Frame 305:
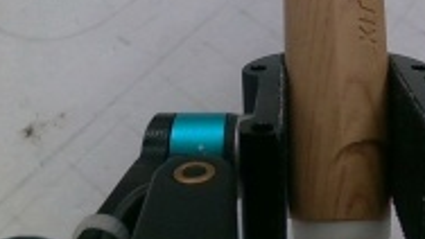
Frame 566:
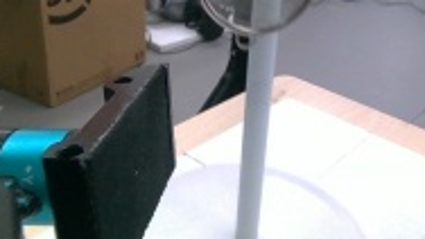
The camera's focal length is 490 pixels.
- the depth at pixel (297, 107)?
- 0.660 metres
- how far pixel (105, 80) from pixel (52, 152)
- 2.008 metres
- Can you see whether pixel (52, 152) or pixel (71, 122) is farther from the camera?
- Pixel (71, 122)
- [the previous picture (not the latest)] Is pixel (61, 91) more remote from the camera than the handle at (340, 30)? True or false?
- True
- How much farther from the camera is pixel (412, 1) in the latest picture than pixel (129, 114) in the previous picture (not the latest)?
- 3.191 metres
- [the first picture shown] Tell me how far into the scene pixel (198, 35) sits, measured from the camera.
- 0.178 metres
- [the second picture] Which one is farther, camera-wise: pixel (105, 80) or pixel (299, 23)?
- Pixel (299, 23)
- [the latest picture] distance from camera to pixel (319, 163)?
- 0.549 metres
